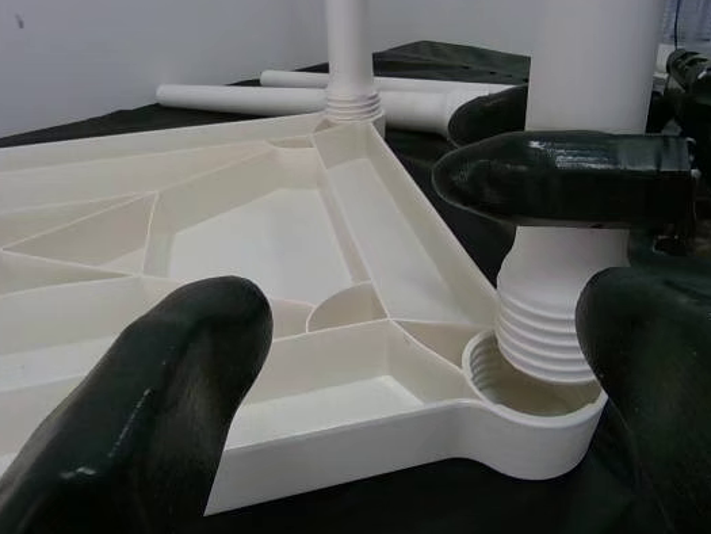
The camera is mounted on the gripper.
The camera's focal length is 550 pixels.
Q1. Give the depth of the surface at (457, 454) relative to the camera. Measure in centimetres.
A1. 20.4

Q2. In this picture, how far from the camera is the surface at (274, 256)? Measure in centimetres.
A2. 32.6

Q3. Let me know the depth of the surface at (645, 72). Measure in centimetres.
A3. 13.4

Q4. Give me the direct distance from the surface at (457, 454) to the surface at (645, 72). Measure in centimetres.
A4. 14.1

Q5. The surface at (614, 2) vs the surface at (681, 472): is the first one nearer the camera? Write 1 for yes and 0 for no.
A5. 0

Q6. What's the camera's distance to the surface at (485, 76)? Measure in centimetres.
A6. 63.2

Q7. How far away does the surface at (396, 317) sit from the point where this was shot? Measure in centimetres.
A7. 24.9

